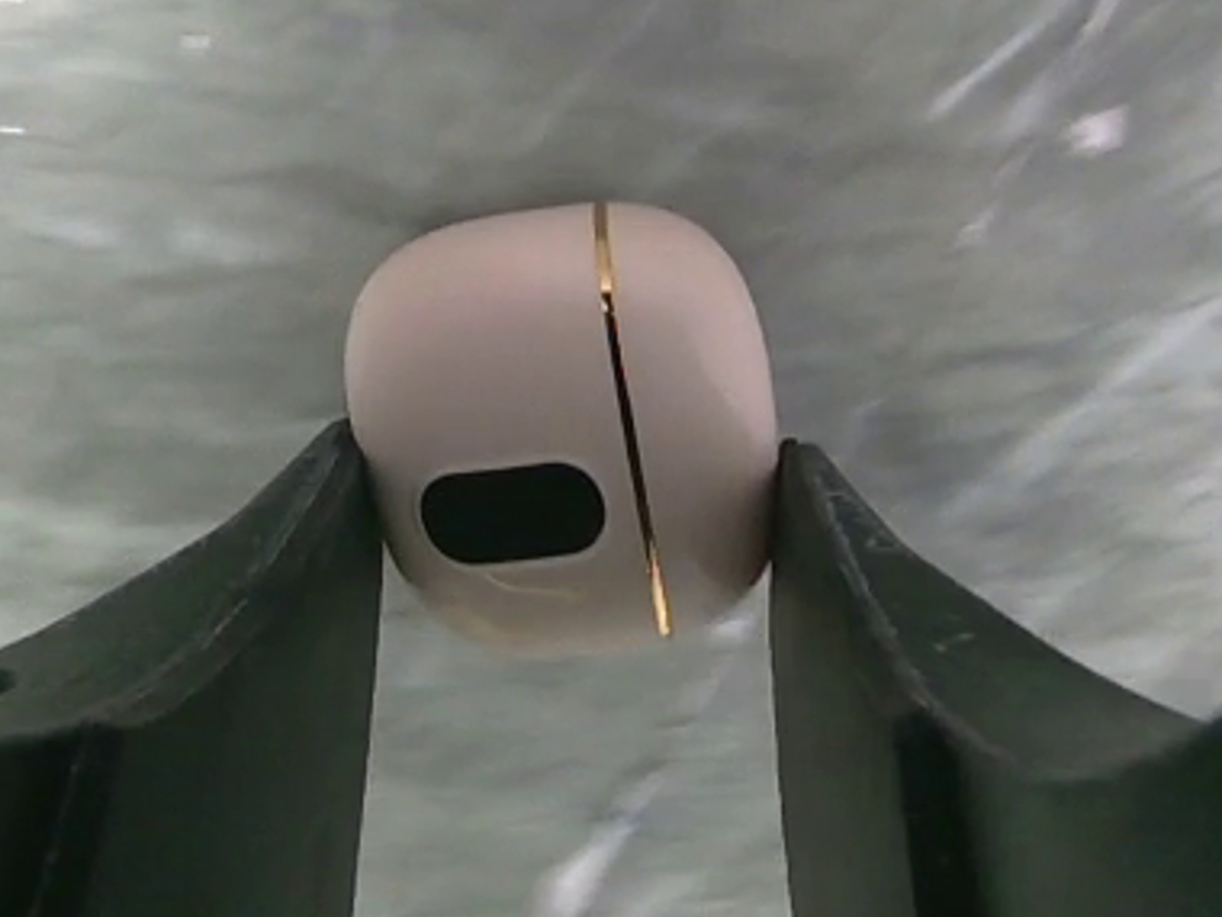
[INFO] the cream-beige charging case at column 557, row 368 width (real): 43 mm
